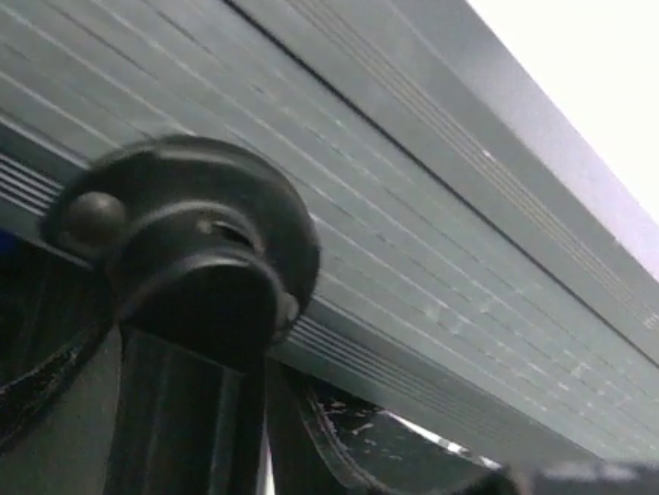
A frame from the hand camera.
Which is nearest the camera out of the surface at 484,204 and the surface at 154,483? Between the surface at 484,204 and the surface at 154,483, the one that comes first in depth is the surface at 484,204.
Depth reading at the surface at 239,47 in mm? From the look of it, the surface at 239,47 is 75 mm from the camera.
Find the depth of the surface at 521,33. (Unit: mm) Relative to the camera, the surface at 521,33 sits at a depth of 521 mm.
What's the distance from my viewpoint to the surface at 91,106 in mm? In this image, the depth of the surface at 91,106 is roughly 71 mm.
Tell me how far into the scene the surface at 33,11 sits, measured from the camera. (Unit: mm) The camera is separated from the surface at 33,11 by 64 mm.
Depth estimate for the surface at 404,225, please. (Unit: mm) The range from the camera to the surface at 404,225 is 95 mm.
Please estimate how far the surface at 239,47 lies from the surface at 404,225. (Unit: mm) Between the surface at 239,47 and the surface at 404,225, the distance is 36 mm.
